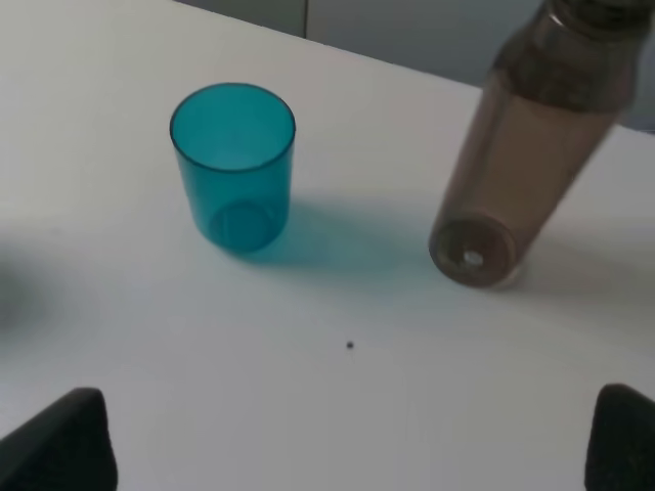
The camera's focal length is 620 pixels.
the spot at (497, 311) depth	42.8 centimeters
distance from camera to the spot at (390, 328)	41.2 centimeters
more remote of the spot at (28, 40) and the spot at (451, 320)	the spot at (28, 40)
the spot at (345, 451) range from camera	36.3 centimeters
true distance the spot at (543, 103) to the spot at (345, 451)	21.8 centimeters
